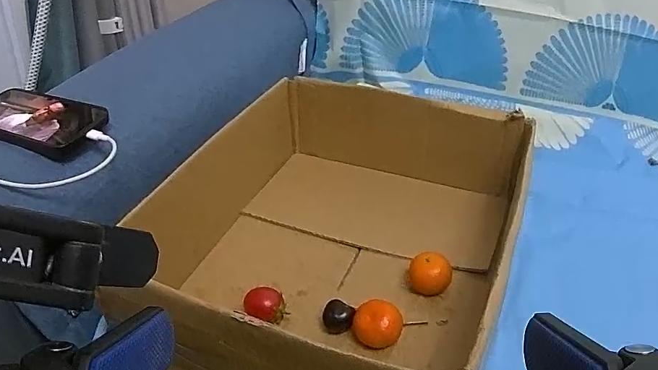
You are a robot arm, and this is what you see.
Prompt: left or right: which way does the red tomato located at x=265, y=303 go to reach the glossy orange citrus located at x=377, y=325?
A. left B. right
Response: B

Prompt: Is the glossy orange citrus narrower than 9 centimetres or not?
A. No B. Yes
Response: B

